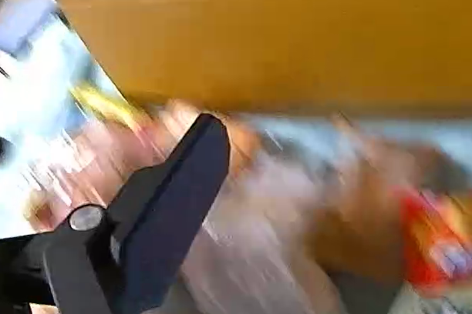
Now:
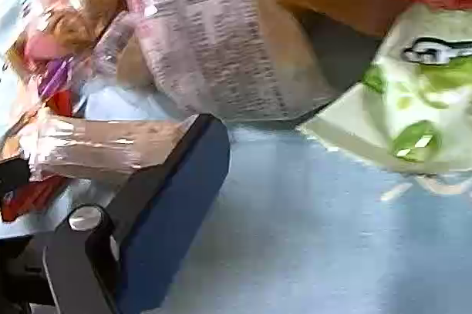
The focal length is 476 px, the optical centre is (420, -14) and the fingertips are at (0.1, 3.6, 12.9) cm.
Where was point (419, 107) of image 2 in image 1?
out of view
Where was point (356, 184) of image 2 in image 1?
out of view
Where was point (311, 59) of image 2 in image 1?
[335, 301]
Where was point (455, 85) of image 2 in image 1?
out of view
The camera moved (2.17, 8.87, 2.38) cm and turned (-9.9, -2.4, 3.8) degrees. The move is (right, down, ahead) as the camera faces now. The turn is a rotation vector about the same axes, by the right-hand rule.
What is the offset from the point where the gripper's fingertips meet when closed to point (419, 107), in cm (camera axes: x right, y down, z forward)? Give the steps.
Match in image 1: out of view, so can't triangulate
Estimated depth ≈ 14.5 cm
Right of the camera = (x - centre x) · depth / focal length = (419 - 420) · 14.5 / 476 = 0.0 cm
Down from the camera = (y - centre y) · depth / focal length = (107 - (-14)) · 14.5 / 476 = 3.7 cm
From the fingertips = (right, down, depth) - fingertips = (0.0, 3.7, 14.5) - (0.1, 3.6, 12.9) = (-0.1, 0.1, 1.6) cm
Between the fingers? maybe
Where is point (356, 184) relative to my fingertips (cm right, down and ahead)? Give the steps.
Match in image 1: out of view, so can't triangulate
Estimated depth ≈ 16.5 cm
Right of the camera ≈ -2.4 cm
Down from the camera ≈ 7.4 cm
From the fingertips = (right, down, depth) - fingertips = (-2.4, 7.4, 16.5) - (0.1, 3.6, 12.9) = (-2.5, 3.8, 3.6) cm
Between the fingers? no
